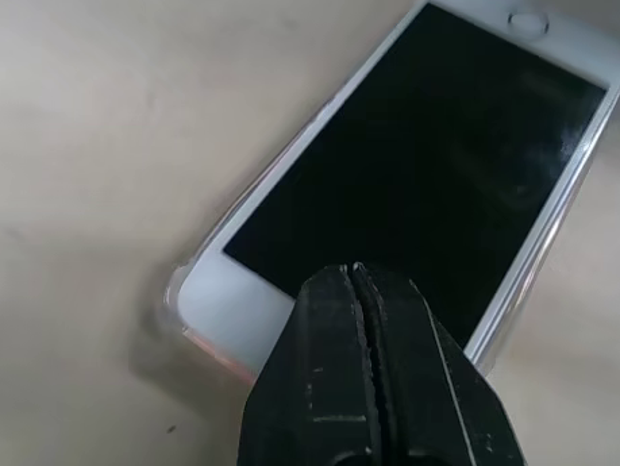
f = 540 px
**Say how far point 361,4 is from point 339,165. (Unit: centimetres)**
6.0cm

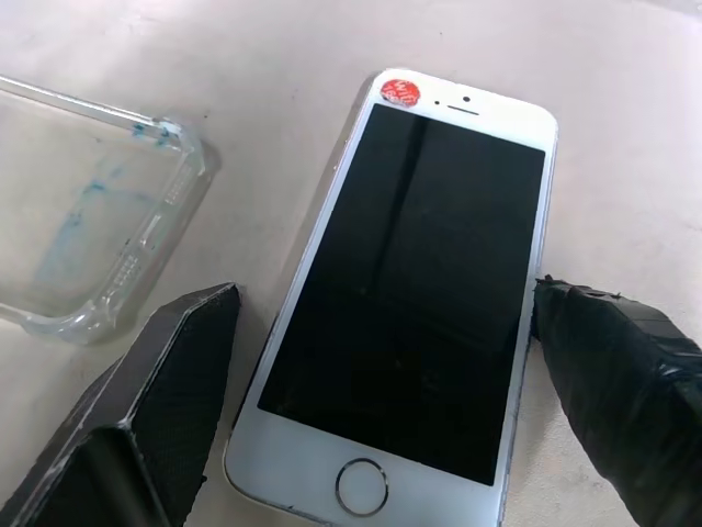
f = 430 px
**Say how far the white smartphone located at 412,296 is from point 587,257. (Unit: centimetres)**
4.9cm

